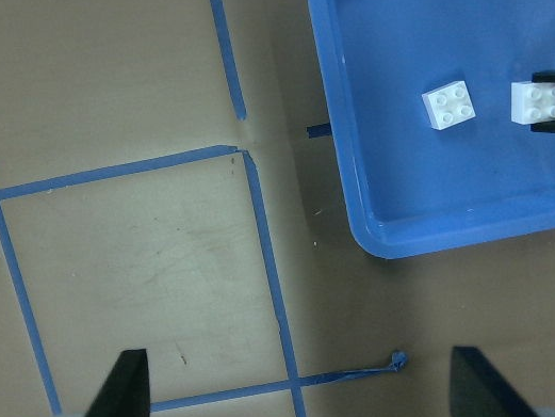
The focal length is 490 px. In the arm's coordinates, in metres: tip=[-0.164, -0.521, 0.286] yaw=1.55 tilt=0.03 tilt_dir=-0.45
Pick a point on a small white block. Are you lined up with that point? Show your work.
Small white block: pixel (449, 107)
Spot straight below the gripper: (283, 193)
Error right in the image ≈ 0.138 m
Error up in the image ≈ 0.076 m
Image right, in the arm's axes = (cos(yaw), sin(yaw)) = (cos(1.55), sin(1.55)) = (0.021, 1.000)
Image up, in the arm's axes = (-sin(yaw), cos(yaw)) = (-1.000, 0.021)
Move = error right * image right + error up * image up = 0.138 * (0.021, 1.000) + 0.076 * (-1.000, 0.021) = (-0.073, 0.140) m
Goal = tip + move = (-0.164, -0.521) + (-0.073, 0.140) = (-0.237, -0.381) m
Distance to move = sqrt((-0.073)^2 + 0.140^2) = 0.158 m
Lined up (within 0.02 m)? 0.158 >= 0.02, so no
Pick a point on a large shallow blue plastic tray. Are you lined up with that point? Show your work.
Large shallow blue plastic tray: pixel (423, 5)
Spot straight below the gripper: (283, 193)
Error right in the image ≈ 0.120 m
Error up in the image ≈ 0.161 m
Image right, in the arm's axes = (cos(yaw), sin(yaw)) = (cos(1.55), sin(1.55)) = (0.021, 1.000)
Image up, in the arm's axes = (-sin(yaw), cos(yaw)) = (-1.000, 0.021)
Move = error right * image right + error up * image up = 0.120 * (0.021, 1.000) + 0.161 * (-1.000, 0.021) = (-0.158, 0.123) m
Goal = tip + move = (-0.164, -0.521) + (-0.158, 0.123) = (-0.322, -0.398) m
Distance to move = sqrt((-0.158)^2 + 0.123^2) = 0.200 m
Lined up (within 0.02 m)? 0.200 >= 0.02, so no
